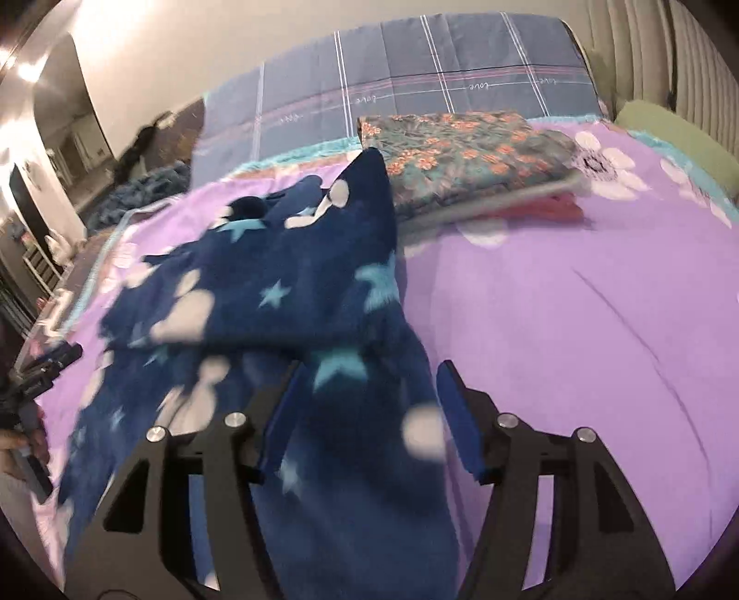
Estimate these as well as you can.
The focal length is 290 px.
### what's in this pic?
A gripper's two jaws are over a bed with a partly folded star-patterned cloth and a folded floral cloth on it.

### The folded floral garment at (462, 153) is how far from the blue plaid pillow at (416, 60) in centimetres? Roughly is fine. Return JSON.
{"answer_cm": 75}

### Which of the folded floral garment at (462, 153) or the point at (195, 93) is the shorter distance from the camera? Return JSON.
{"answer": "folded floral garment at (462, 153)"}

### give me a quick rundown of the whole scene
It's an indoor room with a bed filling most of the view, and fabrics are laid out or folded on top of it. Two dark gripper jaws come in from the bottom, and a hand holding another black device shows at the left edge. The background on the left is cluttered, with bright lights up top.

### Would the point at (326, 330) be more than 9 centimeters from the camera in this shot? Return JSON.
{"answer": true}

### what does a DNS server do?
Translates domain names into IP addresses.

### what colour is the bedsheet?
The bedsheet is mostly light purple.

